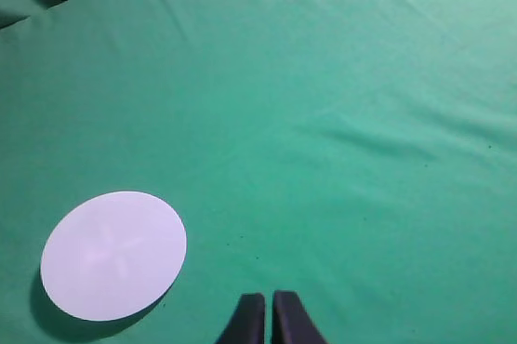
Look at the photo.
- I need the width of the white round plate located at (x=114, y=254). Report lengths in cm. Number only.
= 11.9
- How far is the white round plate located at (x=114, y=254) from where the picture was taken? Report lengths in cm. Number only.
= 38.0
